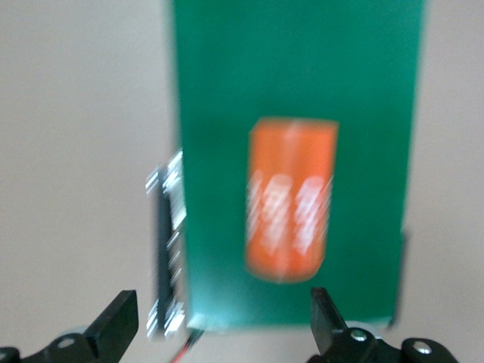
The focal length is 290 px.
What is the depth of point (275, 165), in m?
0.176
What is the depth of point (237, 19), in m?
0.167
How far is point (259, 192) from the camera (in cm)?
18.4
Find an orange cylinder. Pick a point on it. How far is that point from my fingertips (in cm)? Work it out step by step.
Where the fingertips would meet: pixel (225, 295), depth ≈ 16.4 cm
Orange cylinder: pixel (293, 150), depth ≈ 17.2 cm
Ahead = object depth - fingertip depth = 17.2 - 16.4 = 0.8 cm
Right of the fingertips ≈ 3.9 cm
Down from the fingertips ≈ -8.2 cm
Distance = sqrt(ahead^2 + right^2 + down^2) = sqrt(0.8^2 + 3.9^2 + (-8.2)^2) = 9.1 cm
